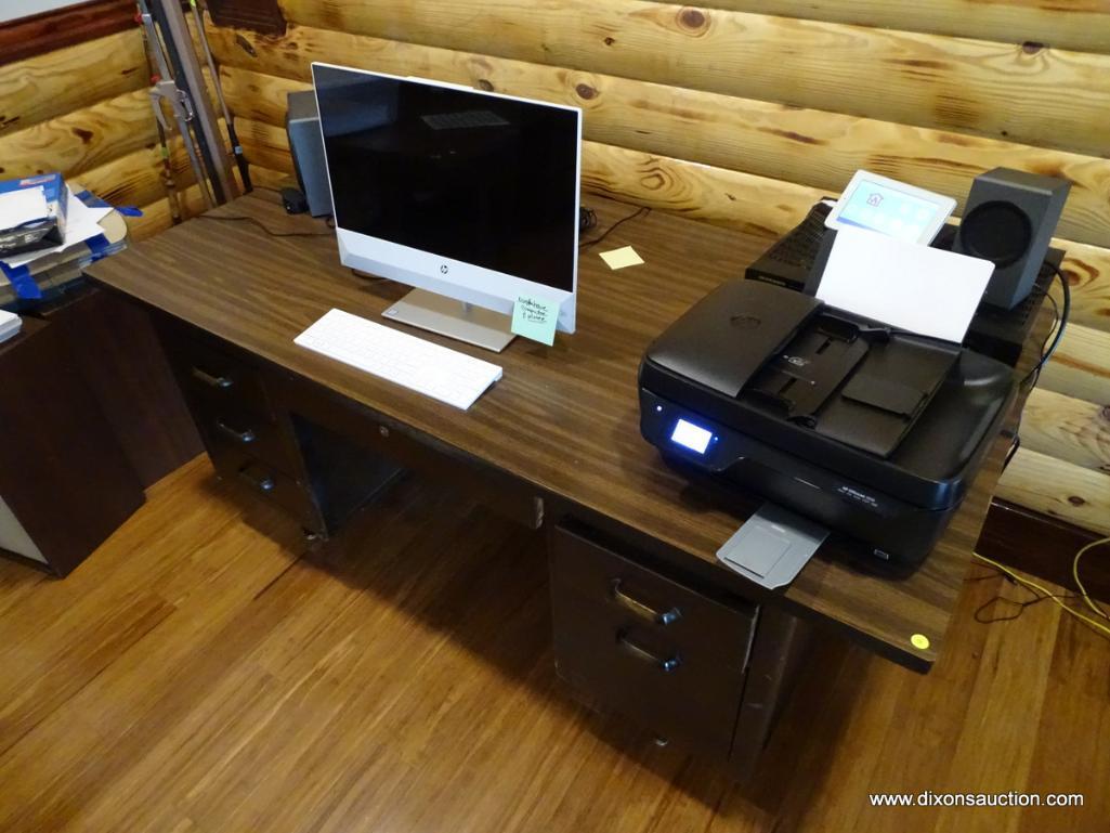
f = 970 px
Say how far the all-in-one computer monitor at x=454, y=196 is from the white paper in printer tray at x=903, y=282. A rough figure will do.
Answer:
2 feet
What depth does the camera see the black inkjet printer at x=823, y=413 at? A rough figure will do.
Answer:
4 feet
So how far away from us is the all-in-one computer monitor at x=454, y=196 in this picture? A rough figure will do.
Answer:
5 feet
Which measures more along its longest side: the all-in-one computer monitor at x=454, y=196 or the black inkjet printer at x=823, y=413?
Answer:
The all-in-one computer monitor
